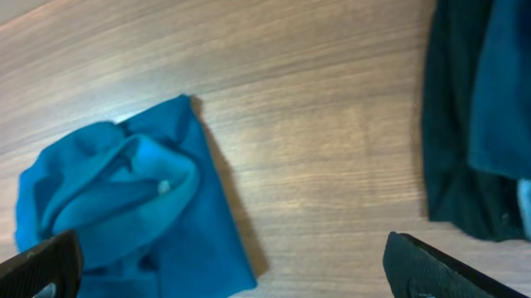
For the fingers to line up with the blue garment near (121, 184), the hand should shift 13.9 centimetres to the left.
To grasp the dark garment near (471, 195), the jaws have to slide right.
Along where the gripper points, the separation between its tips and the blue garment near (121, 184) is 23.3 centimetres.
Along where the gripper points, the separation between its tips and the dark garment near (471, 195) is 14.2 centimetres.
